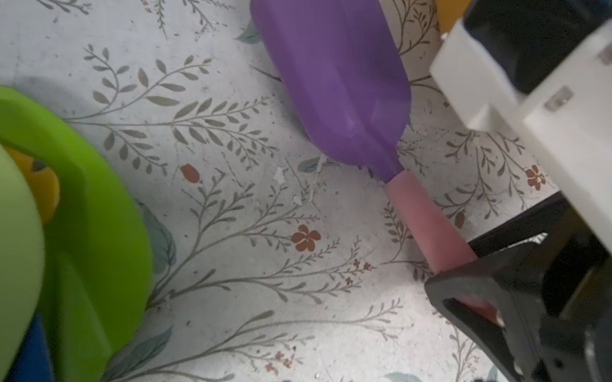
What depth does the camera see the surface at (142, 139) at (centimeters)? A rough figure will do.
around 18 centimeters
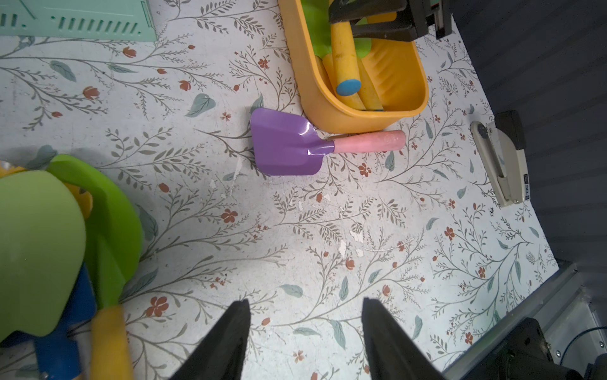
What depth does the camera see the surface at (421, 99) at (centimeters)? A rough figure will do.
around 26 centimeters
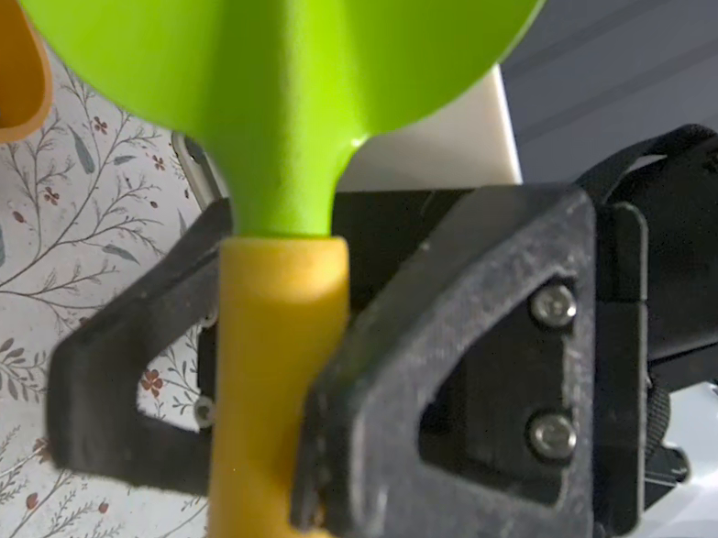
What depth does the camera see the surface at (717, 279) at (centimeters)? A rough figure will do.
around 20 centimeters
